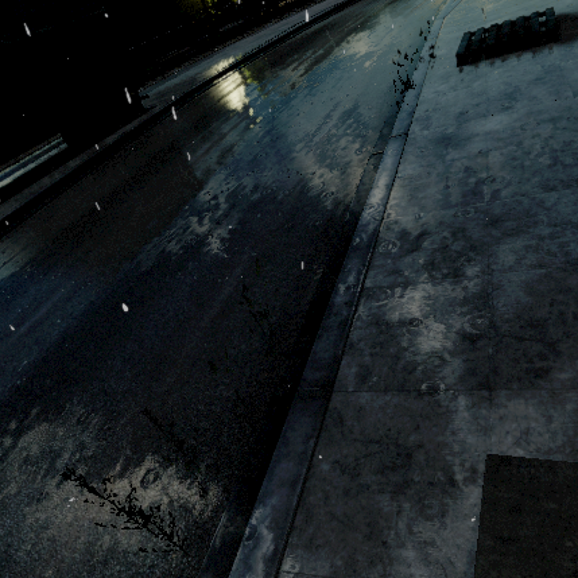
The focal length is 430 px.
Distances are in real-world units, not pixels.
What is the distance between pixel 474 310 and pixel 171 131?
1526 cm

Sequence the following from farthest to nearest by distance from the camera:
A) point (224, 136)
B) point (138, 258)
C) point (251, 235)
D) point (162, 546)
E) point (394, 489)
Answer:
point (224, 136), point (138, 258), point (251, 235), point (162, 546), point (394, 489)

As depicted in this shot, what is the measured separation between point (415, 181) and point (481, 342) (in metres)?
3.29

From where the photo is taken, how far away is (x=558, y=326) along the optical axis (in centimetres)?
312

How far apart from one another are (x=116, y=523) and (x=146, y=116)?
18.8m

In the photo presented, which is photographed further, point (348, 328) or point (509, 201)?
point (509, 201)

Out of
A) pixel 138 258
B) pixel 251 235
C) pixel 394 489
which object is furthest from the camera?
pixel 138 258

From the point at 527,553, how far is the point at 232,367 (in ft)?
11.0

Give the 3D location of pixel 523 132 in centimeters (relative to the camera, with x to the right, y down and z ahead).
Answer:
(330, -218, 591)

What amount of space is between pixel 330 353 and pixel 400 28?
55.3ft

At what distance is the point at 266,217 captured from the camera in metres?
7.56

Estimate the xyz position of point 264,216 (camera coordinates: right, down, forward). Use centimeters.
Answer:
(-37, -121, 763)

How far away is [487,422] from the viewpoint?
8.99 feet

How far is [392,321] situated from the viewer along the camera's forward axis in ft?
12.8

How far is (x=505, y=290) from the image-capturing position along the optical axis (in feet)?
12.0

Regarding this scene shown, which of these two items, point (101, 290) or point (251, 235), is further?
point (101, 290)

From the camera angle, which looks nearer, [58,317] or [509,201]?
[509,201]

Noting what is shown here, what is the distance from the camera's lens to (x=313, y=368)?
3797 millimetres

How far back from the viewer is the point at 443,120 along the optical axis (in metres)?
7.34

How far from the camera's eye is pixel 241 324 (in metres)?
5.32

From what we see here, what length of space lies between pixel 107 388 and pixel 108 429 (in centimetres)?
72

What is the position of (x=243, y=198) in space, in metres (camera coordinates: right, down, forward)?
(-0.83, -1.69, 8.67)

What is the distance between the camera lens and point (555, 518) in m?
2.08
